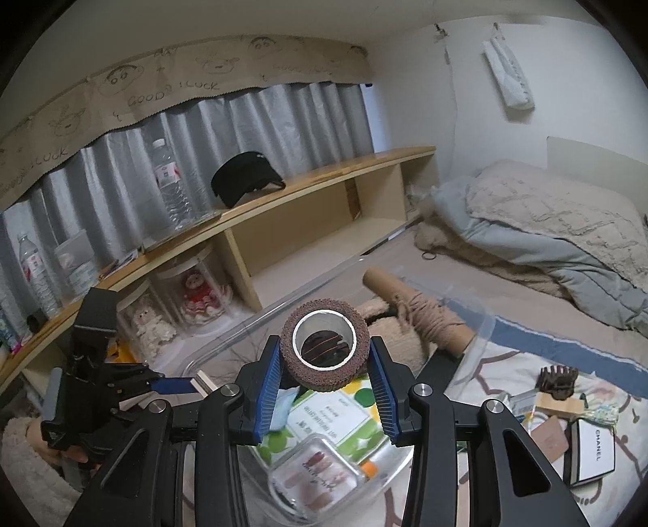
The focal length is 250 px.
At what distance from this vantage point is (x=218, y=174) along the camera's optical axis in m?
0.579

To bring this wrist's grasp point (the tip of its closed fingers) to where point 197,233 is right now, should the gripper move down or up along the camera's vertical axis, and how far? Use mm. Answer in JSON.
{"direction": "up", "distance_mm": 135}

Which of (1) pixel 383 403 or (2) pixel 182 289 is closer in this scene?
(1) pixel 383 403

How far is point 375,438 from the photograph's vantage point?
8.54 inches

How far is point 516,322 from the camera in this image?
46.3cm

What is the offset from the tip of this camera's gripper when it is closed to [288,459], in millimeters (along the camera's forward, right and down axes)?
(66, -38, 138)

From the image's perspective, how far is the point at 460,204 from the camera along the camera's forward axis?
0.667 m

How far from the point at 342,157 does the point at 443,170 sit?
0.500 metres

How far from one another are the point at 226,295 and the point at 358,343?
2.018 ft

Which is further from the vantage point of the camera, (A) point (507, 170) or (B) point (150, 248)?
(A) point (507, 170)

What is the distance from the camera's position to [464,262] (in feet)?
2.358

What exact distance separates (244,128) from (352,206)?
58.8cm

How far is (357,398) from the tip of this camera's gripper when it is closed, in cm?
16.1

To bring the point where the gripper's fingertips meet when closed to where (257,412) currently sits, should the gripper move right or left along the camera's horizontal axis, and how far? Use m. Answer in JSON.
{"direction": "left", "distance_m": 0.023}

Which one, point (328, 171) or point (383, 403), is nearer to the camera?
point (383, 403)

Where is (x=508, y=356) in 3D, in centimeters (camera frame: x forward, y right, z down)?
(36.9, 35.0, 14.9)

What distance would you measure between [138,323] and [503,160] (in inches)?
53.42

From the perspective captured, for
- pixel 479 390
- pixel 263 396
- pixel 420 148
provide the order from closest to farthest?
1. pixel 263 396
2. pixel 479 390
3. pixel 420 148

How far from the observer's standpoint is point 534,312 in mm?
468

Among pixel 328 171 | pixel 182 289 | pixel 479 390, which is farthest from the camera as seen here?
pixel 328 171

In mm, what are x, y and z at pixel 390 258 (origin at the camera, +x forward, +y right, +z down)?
(816, 213, -67)

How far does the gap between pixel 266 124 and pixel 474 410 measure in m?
1.009

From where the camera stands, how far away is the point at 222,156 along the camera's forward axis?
0.741 m

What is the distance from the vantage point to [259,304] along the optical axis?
0.637 metres

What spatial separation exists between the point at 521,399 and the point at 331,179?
2.307ft

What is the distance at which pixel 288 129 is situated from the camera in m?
0.847

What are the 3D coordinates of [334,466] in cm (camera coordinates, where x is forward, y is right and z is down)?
(18.6, 0.7, 17.6)
